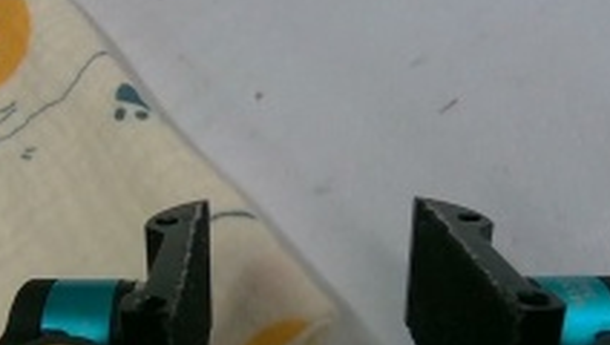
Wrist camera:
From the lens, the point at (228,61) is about 16.1 centimetres away.
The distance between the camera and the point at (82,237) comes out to 13.9 centimetres.
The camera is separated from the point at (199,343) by 8.2 centimetres.
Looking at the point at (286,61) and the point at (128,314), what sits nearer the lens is the point at (128,314).
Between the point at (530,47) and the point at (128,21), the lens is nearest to the point at (530,47).
